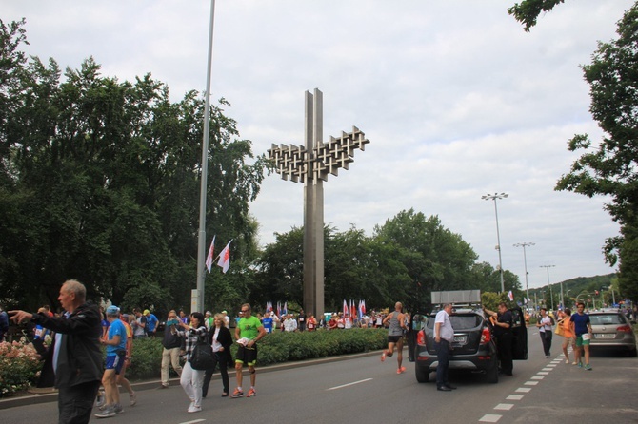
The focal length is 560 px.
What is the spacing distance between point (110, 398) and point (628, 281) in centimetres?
5022

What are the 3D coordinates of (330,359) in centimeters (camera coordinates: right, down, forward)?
(44, 545, 2047)

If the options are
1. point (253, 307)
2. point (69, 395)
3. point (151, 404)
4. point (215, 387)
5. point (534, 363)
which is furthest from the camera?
point (253, 307)

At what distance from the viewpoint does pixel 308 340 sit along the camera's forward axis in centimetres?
2056

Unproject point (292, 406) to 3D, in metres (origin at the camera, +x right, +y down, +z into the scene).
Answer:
(-0.45, 3.34, 9.52)

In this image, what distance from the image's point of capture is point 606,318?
61.7 feet

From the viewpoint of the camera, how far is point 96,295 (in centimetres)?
3378

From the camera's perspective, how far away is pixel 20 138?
98.8ft

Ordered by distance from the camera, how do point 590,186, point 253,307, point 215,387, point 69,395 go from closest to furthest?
point 69,395, point 215,387, point 590,186, point 253,307

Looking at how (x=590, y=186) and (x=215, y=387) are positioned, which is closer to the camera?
(x=215, y=387)

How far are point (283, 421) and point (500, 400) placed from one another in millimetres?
3987

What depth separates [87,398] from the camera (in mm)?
4785

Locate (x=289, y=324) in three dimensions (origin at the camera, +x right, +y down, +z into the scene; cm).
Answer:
(-161, 624, 3077)

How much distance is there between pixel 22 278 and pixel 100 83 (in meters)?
11.7

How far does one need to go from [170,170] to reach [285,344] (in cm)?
1891

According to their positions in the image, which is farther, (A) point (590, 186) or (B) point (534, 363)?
(A) point (590, 186)

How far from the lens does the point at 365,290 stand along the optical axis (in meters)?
62.8

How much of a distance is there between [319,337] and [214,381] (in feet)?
27.9

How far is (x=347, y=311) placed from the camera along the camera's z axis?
43.9 metres

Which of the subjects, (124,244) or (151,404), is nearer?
(151,404)

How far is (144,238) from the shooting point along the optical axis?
30094 mm

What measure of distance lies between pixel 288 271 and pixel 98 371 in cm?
5136

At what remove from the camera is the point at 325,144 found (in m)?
36.0
